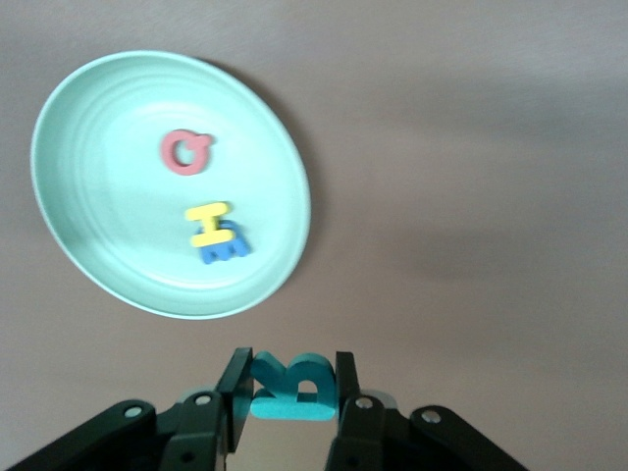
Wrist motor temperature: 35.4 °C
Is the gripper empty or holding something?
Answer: Holding something
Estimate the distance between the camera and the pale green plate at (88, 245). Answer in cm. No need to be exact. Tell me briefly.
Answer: Somewhere near 30 centimetres.
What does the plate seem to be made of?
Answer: The plate seems to be made of plastic.
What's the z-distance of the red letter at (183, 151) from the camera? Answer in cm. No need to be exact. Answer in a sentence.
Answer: I'd estimate 28 centimetres.
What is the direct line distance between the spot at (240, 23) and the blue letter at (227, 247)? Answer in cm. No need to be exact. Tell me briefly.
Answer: Straight line: 16 centimetres.
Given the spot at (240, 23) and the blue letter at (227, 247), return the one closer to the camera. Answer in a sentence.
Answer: The spot at (240, 23) sits closer.
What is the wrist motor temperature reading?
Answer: 35.4 °C
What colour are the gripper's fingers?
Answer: The gripper's fingers are black.
